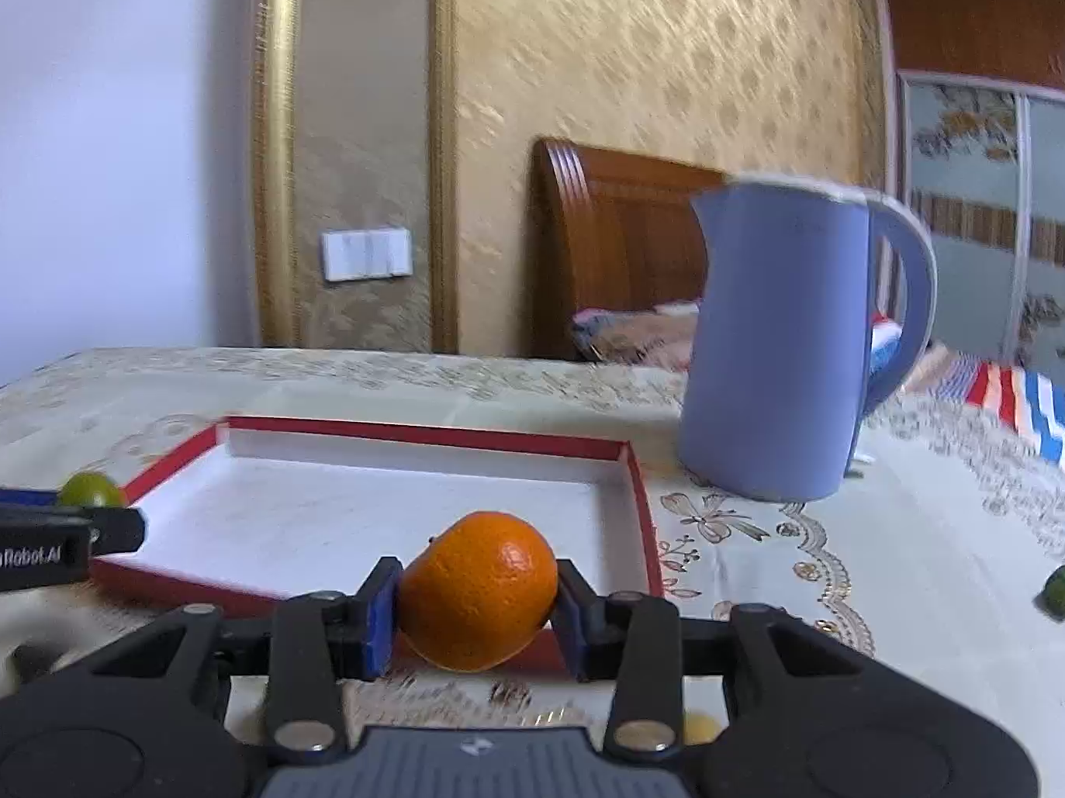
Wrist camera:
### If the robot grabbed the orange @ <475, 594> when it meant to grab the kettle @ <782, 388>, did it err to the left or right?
left

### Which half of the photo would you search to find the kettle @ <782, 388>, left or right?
right

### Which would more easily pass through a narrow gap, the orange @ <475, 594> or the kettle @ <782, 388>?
the orange

